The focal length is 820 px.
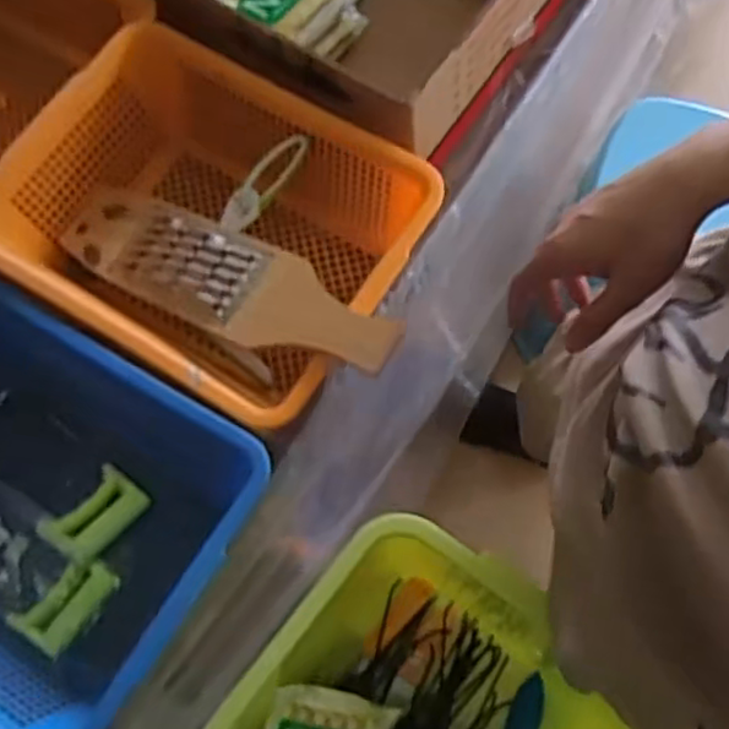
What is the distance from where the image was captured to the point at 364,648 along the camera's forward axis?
1.12 metres

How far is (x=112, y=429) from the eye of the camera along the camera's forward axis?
2.767 feet

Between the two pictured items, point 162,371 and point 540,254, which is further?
point 162,371

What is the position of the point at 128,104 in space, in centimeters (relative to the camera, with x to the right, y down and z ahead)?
(-24.1, -26.6, 85.4)

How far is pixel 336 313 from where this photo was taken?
27.09 inches

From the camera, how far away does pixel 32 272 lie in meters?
0.75

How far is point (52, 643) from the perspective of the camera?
743 mm

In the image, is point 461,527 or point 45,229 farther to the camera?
point 461,527

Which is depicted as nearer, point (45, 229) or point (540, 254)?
point (540, 254)

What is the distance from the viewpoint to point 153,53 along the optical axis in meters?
0.81

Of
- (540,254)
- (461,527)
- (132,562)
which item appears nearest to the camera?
(540,254)

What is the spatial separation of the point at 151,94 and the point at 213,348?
0.871ft

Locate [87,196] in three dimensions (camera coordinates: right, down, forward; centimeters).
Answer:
(-27.6, -16.9, 84.1)

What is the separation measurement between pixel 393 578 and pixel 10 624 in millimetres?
539

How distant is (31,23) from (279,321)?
564mm

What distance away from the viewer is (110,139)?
84.6cm

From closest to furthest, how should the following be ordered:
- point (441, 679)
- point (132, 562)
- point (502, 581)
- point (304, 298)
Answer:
point (304, 298), point (132, 562), point (502, 581), point (441, 679)

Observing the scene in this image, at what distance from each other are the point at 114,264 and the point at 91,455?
0.19m

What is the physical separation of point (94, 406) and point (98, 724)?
0.32 metres

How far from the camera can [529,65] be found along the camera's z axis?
0.92 m

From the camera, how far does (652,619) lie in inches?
16.67

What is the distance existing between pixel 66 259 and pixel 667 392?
64.5 centimetres

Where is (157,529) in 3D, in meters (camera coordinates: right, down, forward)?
(-0.193, 0.155, 0.785)
